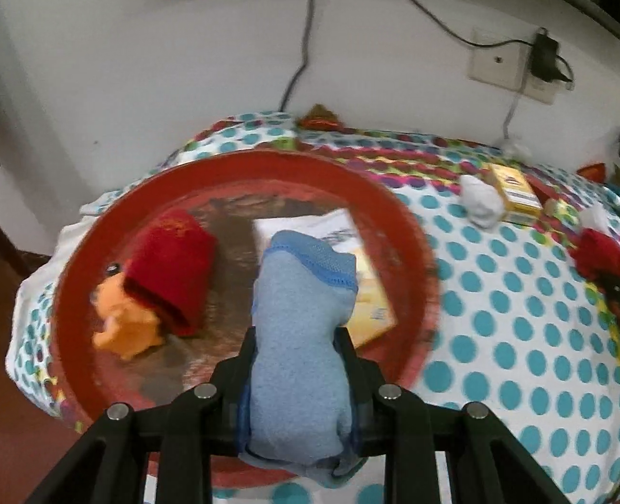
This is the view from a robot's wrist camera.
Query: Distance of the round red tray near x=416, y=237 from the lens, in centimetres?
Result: About 22.6 cm
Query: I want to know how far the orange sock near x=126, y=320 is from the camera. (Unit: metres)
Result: About 0.165 m
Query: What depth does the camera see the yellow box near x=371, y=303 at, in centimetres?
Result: About 18.5 cm
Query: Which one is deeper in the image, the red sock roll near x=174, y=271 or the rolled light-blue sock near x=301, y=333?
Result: The red sock roll
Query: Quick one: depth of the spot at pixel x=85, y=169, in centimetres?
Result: About 57.0 cm
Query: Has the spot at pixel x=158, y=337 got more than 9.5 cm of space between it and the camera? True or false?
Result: True
